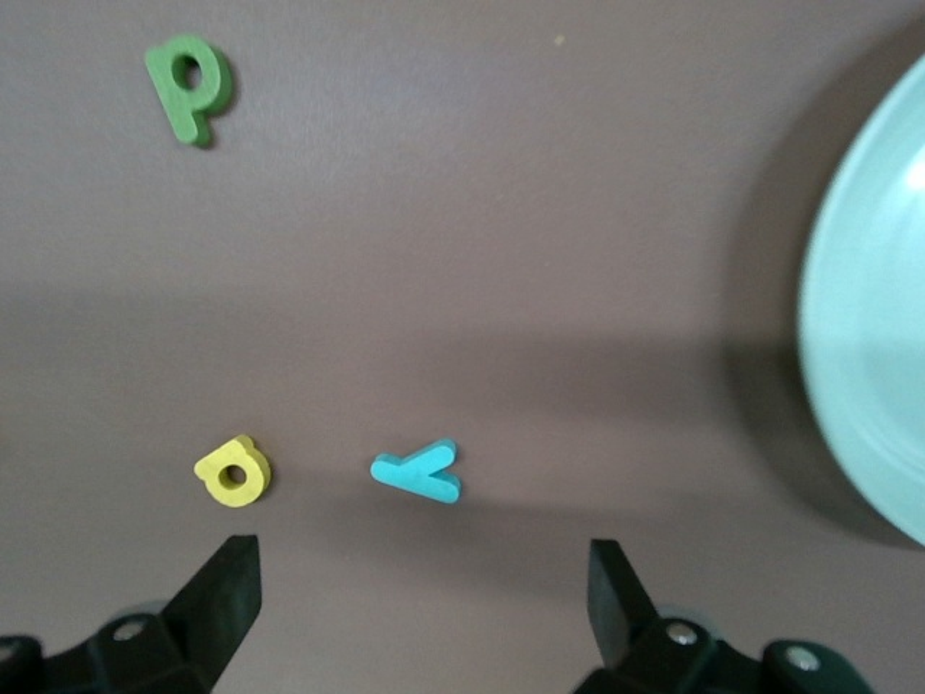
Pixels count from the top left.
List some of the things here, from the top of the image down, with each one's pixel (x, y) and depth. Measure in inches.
green letter p: [187, 109]; 7.5 in
light blue plate: [862, 302]; 7.5 in

